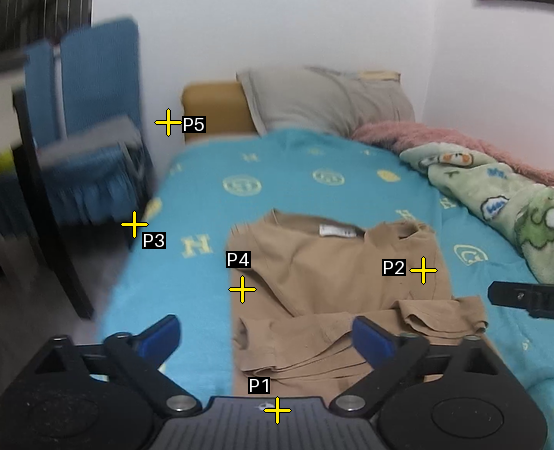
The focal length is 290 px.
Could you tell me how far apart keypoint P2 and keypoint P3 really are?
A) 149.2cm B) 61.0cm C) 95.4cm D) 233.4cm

C

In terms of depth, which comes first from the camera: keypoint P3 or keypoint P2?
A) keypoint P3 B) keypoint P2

B

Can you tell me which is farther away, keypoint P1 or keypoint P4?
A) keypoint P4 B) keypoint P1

A

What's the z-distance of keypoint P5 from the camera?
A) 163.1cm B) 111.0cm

B

